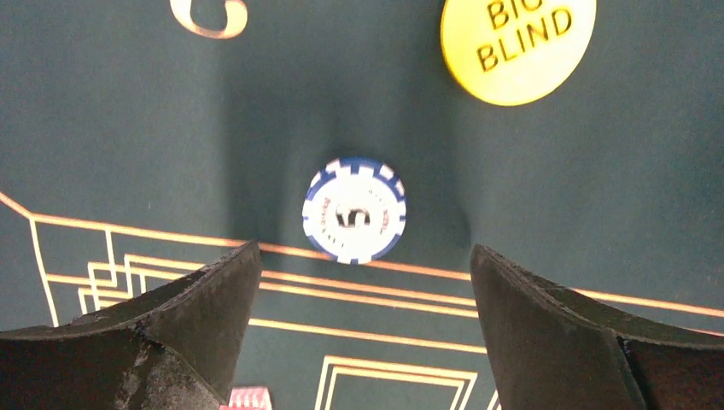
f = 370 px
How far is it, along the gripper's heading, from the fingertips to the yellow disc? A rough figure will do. 39 millimeters
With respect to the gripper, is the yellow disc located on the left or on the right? right
